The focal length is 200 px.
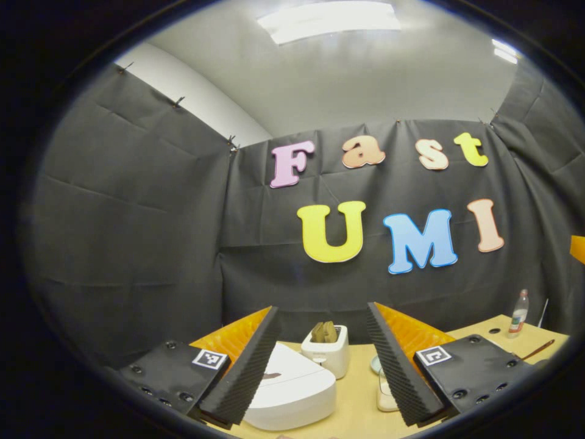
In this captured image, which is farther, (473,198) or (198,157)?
(198,157)

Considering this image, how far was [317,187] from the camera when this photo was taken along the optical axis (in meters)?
1.040

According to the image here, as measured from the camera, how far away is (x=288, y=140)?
126.8cm

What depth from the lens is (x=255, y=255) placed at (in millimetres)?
1046

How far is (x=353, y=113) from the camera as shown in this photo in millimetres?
2239

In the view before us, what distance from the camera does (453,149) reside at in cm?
76.2

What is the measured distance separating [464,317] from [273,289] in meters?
0.960

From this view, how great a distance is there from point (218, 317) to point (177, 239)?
57.4 centimetres

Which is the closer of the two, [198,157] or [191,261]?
[191,261]

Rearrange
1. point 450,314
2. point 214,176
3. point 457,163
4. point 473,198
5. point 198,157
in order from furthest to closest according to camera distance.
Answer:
1. point 214,176
2. point 198,157
3. point 457,163
4. point 473,198
5. point 450,314

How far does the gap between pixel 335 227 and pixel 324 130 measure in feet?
2.497

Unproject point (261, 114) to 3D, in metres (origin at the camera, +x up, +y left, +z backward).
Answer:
(1.792, 0.520, -2.531)

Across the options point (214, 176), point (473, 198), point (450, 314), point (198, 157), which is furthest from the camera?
point (214, 176)

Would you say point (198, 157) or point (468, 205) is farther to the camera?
point (198, 157)

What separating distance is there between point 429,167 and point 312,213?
0.689 meters

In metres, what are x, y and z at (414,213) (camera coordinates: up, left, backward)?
(0.032, -0.568, -0.782)

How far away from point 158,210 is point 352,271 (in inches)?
39.47

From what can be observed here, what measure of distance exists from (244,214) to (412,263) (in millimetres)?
976

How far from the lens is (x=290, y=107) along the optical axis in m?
2.324

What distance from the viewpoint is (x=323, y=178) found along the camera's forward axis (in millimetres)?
1045

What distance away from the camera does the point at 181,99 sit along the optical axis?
0.872 m

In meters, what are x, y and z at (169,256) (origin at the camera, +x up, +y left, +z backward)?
(-0.204, 0.630, -0.826)

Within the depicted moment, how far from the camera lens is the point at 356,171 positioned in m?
0.974
